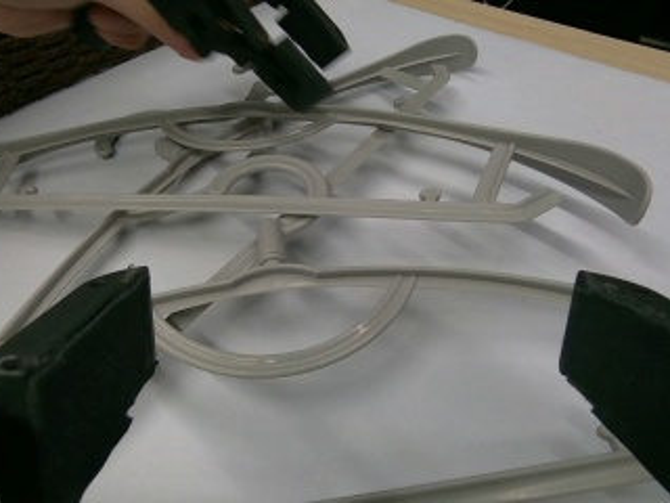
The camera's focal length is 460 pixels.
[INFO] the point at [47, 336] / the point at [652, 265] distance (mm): 270
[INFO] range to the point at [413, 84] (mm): 332
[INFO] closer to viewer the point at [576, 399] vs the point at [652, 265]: point at [576, 399]
